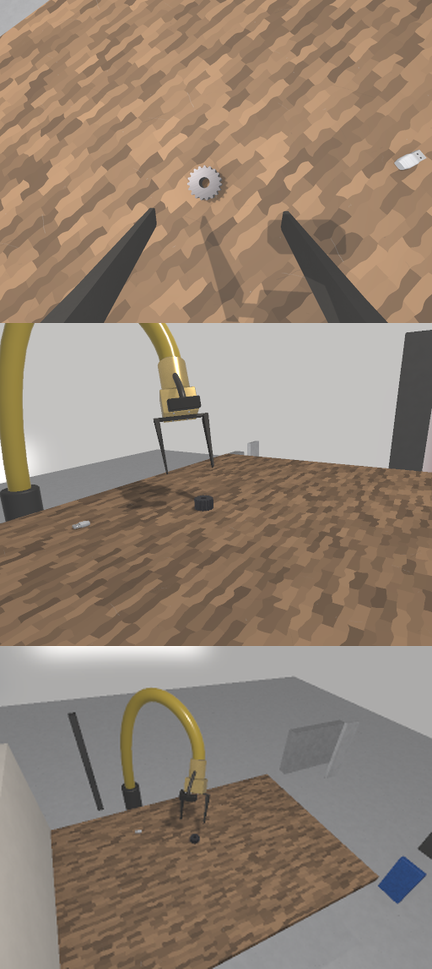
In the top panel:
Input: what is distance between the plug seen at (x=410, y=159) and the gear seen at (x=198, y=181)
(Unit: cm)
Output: 25.6 cm
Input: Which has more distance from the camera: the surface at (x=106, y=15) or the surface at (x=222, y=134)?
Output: the surface at (x=106, y=15)
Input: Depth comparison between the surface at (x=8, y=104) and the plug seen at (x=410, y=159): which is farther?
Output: the surface at (x=8, y=104)
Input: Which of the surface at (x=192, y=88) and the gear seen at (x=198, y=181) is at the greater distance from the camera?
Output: the surface at (x=192, y=88)
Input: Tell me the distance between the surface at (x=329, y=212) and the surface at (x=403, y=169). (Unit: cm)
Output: 10.1 cm
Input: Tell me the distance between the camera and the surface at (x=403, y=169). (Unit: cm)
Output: 18.9 cm
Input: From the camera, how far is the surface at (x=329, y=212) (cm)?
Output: 19.1 cm
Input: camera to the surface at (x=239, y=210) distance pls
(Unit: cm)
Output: 20.0 cm
